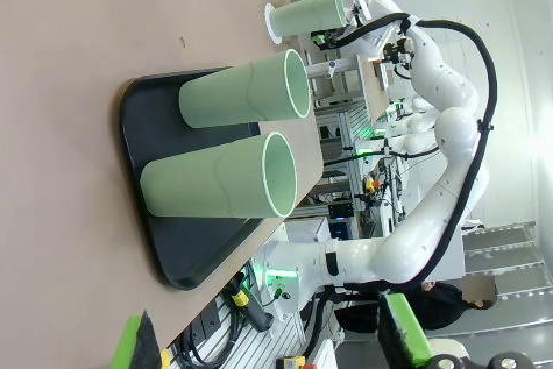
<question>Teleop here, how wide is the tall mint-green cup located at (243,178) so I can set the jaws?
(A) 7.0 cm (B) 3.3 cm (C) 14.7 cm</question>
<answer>(A)</answer>
